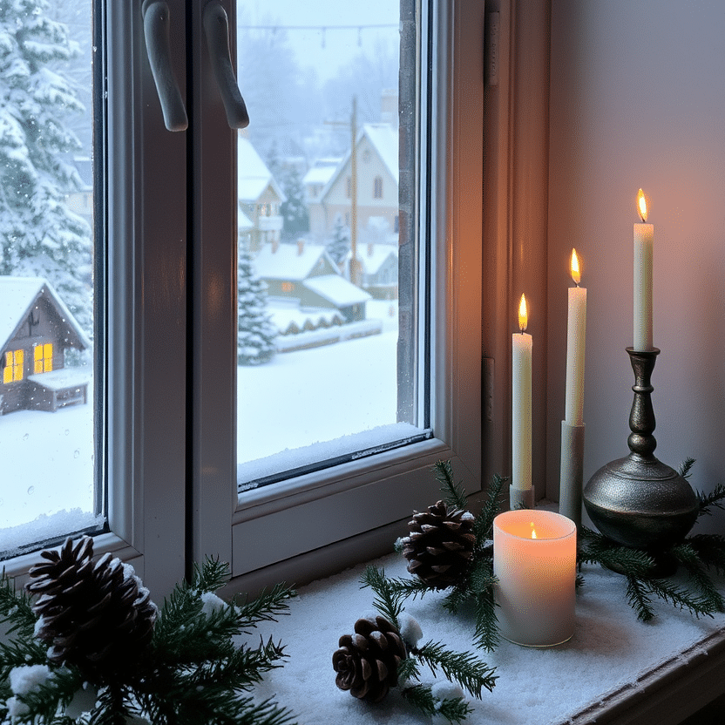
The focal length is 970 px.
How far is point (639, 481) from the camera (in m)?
1.011
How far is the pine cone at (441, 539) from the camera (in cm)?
93.6
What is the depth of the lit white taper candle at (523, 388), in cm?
102.2
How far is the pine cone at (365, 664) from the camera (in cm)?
78.3
